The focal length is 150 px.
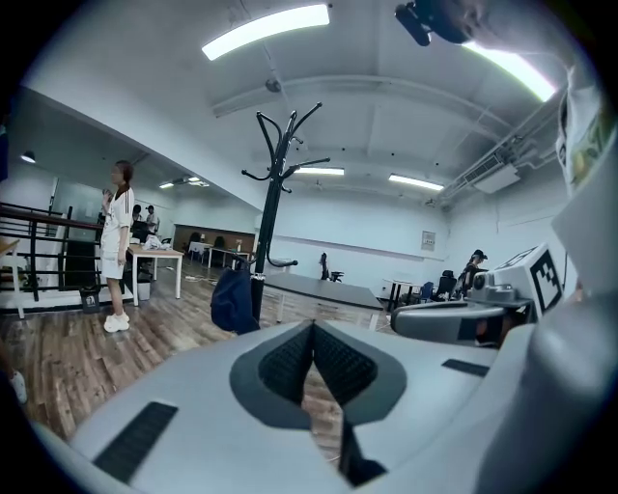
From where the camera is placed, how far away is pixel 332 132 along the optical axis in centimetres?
234.3

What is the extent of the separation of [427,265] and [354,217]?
7.933 ft

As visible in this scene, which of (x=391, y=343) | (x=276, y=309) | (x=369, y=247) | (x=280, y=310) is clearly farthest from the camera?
(x=369, y=247)

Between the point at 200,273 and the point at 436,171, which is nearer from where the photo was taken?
the point at 436,171

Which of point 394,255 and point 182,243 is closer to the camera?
point 394,255

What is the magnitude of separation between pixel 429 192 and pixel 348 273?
3044 mm

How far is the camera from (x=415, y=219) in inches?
134.56

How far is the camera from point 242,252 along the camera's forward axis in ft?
14.320

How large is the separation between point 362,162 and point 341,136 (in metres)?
0.739

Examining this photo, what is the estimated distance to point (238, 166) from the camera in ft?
9.366

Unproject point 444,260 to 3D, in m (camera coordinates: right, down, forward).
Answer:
(3.761, 0.394, 3.205)

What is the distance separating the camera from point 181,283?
2.397m

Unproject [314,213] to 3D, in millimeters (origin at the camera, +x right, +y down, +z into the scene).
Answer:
(122, -917, 3944)

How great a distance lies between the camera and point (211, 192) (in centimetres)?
458.6

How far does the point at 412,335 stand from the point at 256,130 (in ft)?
11.745

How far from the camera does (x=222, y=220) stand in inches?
175.89

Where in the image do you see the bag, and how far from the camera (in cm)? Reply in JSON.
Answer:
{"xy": [235, 302], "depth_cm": 36.5}

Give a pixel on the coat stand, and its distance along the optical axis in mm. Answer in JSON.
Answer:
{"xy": [273, 193], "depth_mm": 499}

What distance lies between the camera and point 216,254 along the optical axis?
14.904 feet
